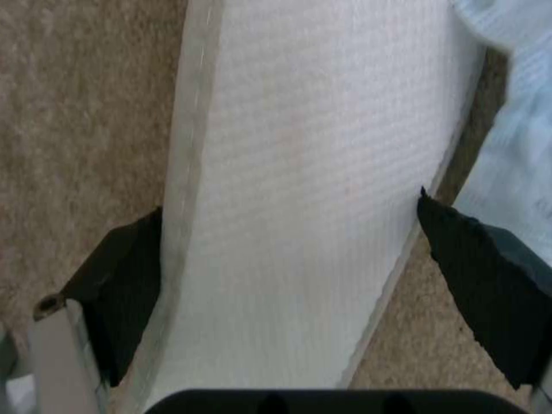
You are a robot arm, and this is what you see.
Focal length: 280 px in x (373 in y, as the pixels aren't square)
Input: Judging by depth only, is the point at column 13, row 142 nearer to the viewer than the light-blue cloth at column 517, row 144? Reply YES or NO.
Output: NO
